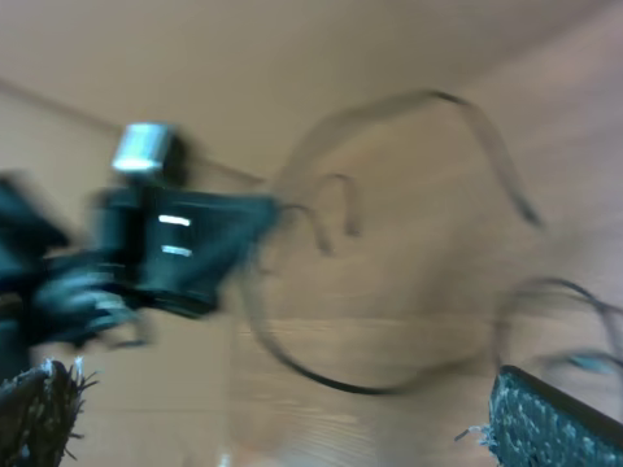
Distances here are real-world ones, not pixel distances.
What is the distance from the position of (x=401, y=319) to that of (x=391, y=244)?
131 mm

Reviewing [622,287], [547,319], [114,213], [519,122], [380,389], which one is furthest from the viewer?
[380,389]

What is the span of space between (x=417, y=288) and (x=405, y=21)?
39.0cm

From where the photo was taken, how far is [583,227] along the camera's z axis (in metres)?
0.502

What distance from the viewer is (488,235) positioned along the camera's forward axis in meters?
0.594

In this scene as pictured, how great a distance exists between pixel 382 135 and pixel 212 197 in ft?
2.029

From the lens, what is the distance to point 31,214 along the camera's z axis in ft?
0.873

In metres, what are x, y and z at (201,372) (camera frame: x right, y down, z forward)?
(-0.270, 0.343, 1.020)

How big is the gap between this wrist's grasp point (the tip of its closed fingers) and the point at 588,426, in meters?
0.056

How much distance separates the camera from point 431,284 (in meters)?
0.650

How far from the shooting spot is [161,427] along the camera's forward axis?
0.939 m

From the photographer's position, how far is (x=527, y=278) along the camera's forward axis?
539mm

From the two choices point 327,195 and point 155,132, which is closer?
point 155,132

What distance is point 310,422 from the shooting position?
2.619ft

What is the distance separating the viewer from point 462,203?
638 millimetres

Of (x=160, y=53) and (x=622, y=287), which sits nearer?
(x=622, y=287)

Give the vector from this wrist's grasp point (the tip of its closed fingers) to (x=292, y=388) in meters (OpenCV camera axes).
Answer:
(-0.034, 0.284, 0.770)

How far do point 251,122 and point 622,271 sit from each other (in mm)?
679

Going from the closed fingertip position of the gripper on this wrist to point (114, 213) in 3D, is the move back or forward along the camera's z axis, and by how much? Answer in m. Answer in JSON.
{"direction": "forward", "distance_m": 0.150}

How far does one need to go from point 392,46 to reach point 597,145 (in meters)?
0.302

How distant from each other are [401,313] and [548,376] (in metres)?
0.231

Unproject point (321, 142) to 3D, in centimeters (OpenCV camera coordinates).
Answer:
(2.0, -20.2, 93.0)

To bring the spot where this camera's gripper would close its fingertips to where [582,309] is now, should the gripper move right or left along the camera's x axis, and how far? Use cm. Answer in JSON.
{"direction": "right", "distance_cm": 30.7}

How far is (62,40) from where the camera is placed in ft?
2.275

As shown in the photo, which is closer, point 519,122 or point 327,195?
point 519,122

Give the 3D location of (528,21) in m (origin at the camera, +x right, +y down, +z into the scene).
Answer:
(0.285, -0.279, 0.563)

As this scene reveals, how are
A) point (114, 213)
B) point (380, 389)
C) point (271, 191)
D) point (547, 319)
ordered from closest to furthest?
point (114, 213)
point (547, 319)
point (380, 389)
point (271, 191)
